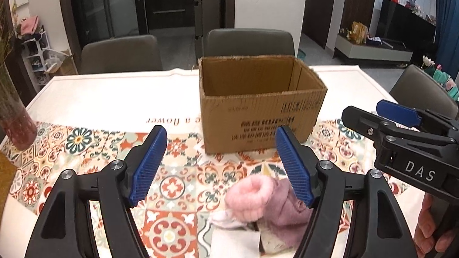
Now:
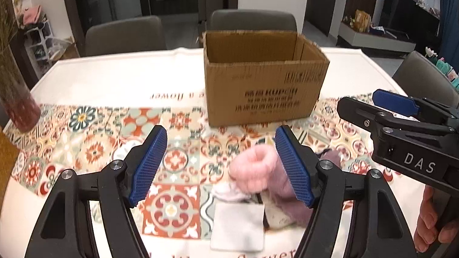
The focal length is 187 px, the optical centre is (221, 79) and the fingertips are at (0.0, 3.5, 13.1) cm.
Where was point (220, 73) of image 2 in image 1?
[216, 105]
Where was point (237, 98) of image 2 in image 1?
[233, 128]
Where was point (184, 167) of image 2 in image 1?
[181, 194]
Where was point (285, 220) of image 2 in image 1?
[281, 245]
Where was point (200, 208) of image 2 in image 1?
[197, 234]
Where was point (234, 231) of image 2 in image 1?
[231, 255]
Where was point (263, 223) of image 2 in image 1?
[259, 249]
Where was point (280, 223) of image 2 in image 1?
[276, 248]
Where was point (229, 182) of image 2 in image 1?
[226, 210]
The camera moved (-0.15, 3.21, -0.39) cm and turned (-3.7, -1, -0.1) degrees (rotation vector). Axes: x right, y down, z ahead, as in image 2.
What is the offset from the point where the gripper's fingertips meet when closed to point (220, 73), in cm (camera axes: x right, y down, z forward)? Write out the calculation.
In image 1: (216, 105)
Lens distortion: small
Corrected for the turn = (216, 105) rotated by (3.7, 1, 0.1) degrees = (219, 93)
Shift in y = 93 - 73 = 20 px
Pixels from centre = 93 - 79 = 14 px
Depth = (focal length * move down - pixels from centre * move ahead) / shift = (187 * 3.21 - 14 * (-0.39)) / 20 = (600.27 - (-5.46)) / 20 = 605.73 / 20 = 30.3 cm
Right of the camera = (x - centre x) * depth / focal length = (220 - 221) * 30.3 / 187 = -0.2 cm
Down from the camera = (y - centre y) * depth / focal length = (73 - 79) * 30.3 / 187 = -1.0 cm
From the fingertips = (right, down, depth) - fingertips = (-0.2, -1.0, 30.3) - (0.0, 3.5, 13.1) = (-0.2, -4.5, 17.2) cm
Between the fingers? no
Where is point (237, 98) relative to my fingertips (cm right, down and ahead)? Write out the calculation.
In image 1: (233, 128)
Lens distortion: too large to triangulate
Depth ~ 33.0 cm
Right of the camera = (x - centre x) * depth / focal length = (237 - 221) * 33.0 / 187 = 2.8 cm
Down from the camera = (y - centre y) * depth / focal length = (98 - 79) * 33.0 / 187 = 3.4 cm
From the fingertips = (right, down, depth) - fingertips = (2.8, 3.4, 33.0) - (0.0, 3.5, 13.1) = (2.8, -0.1, 19.9) cm
Between the fingers? no
